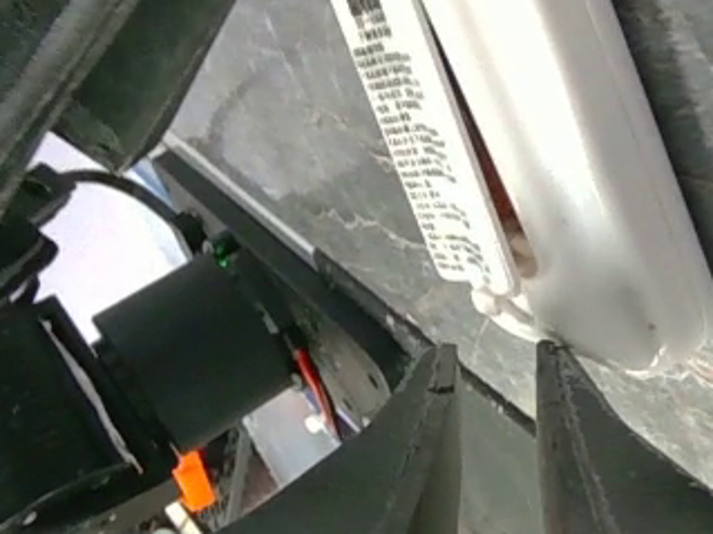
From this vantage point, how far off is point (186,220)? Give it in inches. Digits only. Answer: 16.8
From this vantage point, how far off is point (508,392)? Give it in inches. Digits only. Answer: 9.4
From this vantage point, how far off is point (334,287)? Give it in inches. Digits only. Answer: 12.9
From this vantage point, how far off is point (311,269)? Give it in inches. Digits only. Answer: 13.4
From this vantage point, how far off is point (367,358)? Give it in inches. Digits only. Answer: 11.9
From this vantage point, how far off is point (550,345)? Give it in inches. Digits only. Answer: 5.5
